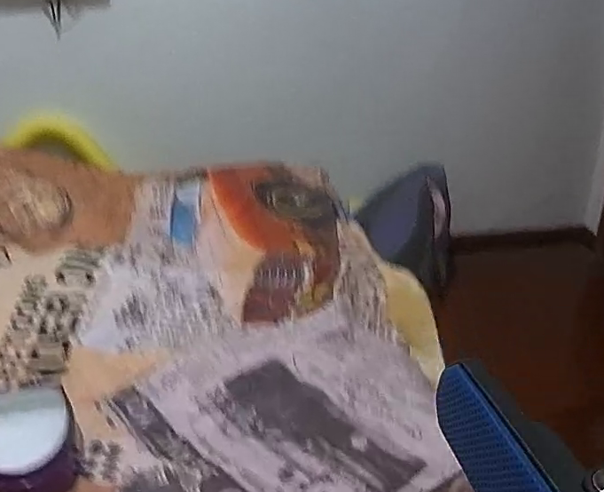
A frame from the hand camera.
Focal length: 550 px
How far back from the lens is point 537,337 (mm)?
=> 1597 mm
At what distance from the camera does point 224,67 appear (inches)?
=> 60 in
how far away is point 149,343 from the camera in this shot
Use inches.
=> 19 in
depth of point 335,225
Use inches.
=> 34 in
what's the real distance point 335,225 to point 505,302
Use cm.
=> 115 cm
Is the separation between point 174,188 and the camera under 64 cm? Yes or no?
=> No
